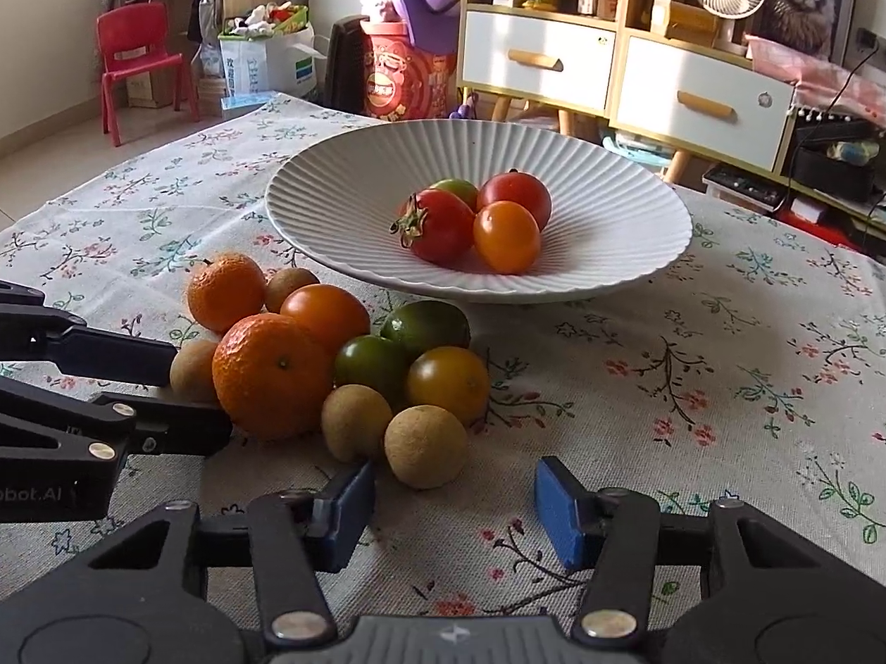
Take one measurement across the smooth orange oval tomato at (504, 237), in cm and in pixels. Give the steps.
True size ~ 2.9 cm
Opposite edges: (474, 237), (540, 237)
Apparent size = 540 - 474 = 66 px
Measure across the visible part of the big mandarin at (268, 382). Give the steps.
True size ~ 4.0 cm
Opposite edges: (252, 434), (290, 318)
Apparent size = sqrt((290 - 252)**2 + (434 - 318)**2) = 122 px
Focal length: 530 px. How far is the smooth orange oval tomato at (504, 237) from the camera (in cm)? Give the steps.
Distance = focal length * true size / apparent size = 530 * 2.9 / 66 = 23.3 cm
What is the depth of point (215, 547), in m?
0.080
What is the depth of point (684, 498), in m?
0.158
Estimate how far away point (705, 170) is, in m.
1.035
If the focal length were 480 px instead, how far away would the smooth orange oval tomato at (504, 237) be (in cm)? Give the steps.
Distance = focal length * true size / apparent size = 480 * 2.9 / 66 = 21.1 cm
